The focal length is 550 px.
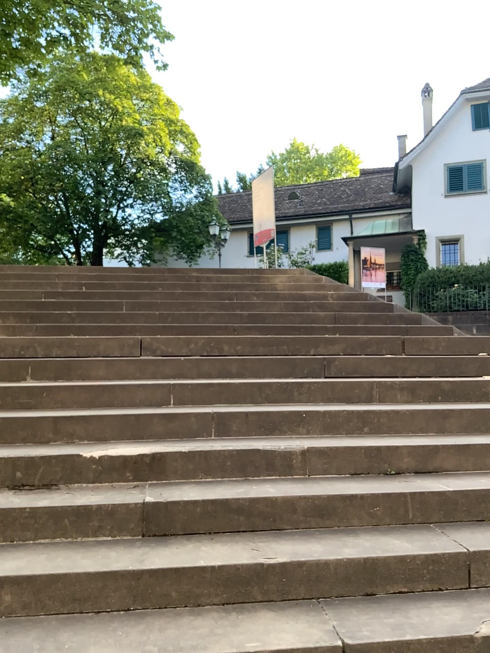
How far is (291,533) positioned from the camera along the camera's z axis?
2.27 meters

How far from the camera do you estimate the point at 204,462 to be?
274cm

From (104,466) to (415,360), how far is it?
88.2 inches

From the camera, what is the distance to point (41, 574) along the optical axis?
75.2 inches

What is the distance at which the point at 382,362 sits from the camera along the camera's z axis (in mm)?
3750

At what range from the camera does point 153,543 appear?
213 cm

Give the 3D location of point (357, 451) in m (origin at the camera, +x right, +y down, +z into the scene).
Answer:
(0.58, 0.68, 2.83)

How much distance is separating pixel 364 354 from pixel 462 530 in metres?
1.70

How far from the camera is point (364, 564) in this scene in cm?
203

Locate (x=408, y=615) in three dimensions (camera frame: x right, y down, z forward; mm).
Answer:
(567, 1019, 1889)

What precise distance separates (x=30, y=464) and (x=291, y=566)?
4.47ft

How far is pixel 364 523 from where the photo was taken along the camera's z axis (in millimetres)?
2346

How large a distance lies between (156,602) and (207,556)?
23 cm

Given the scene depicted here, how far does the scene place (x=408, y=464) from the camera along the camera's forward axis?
271 cm

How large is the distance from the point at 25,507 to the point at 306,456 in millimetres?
1329

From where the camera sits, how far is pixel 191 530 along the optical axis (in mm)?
2264

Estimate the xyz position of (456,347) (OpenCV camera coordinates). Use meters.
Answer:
(1.56, 0.20, 4.02)
